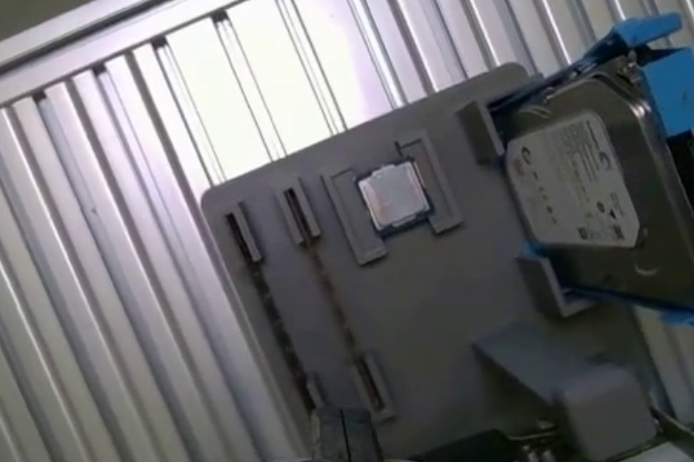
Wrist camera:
* **the small square silver processor chip aperture needed:** 3.4 cm
* **the small square silver processor chip depth:** 34.4 cm
